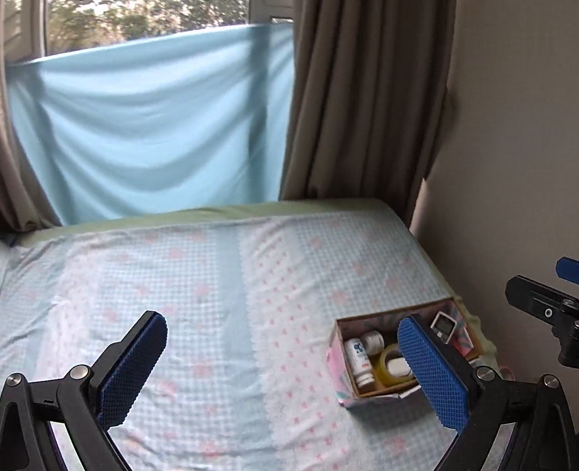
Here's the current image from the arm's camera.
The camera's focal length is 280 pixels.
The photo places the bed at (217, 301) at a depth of 66 cm.
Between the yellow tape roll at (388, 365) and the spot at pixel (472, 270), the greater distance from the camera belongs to the spot at pixel (472, 270).
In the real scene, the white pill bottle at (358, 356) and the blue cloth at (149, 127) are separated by 103 cm, point to point.
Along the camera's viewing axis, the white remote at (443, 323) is 55 cm out.
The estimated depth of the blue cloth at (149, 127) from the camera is 90 cm.
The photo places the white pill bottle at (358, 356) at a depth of 52 cm.
